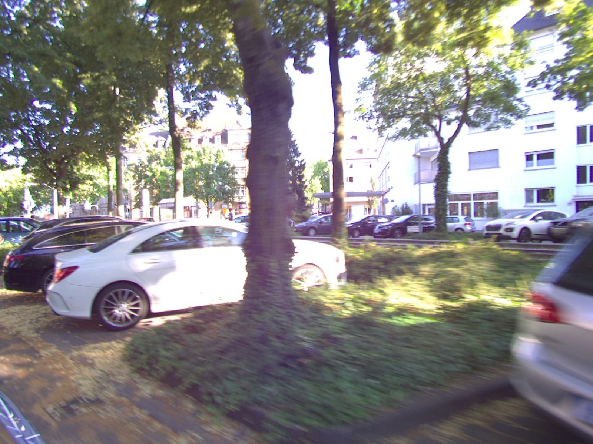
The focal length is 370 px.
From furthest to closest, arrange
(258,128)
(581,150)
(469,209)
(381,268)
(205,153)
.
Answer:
(205,153)
(469,209)
(581,150)
(381,268)
(258,128)

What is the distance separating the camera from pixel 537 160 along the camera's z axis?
28041 millimetres

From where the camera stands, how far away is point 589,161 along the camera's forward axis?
85.1 ft

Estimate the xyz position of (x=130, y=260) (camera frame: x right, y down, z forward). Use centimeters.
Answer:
(-223, 50, 495)

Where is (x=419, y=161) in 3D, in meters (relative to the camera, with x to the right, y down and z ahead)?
(5.92, -2.80, 17.75)

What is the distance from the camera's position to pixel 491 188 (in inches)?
1183

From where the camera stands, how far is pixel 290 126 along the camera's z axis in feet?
11.6

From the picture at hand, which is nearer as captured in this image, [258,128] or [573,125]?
[258,128]

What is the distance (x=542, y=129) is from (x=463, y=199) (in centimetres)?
754

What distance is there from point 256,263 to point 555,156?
33845mm

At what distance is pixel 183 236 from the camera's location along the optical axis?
535cm

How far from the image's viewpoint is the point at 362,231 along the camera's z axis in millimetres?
21660

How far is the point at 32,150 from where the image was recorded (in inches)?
811

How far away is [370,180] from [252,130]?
2649 inches

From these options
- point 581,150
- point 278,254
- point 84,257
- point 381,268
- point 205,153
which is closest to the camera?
point 84,257

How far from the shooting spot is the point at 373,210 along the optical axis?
73.6 meters

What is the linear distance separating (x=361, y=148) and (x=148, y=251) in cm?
7280

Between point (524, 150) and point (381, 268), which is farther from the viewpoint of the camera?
point (524, 150)

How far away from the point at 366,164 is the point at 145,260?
71.7m

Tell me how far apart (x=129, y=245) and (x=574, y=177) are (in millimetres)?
30879

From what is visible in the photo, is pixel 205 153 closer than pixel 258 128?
No

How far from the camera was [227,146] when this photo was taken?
77125mm

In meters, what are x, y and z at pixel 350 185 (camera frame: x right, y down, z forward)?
(10.82, -7.18, 74.04)
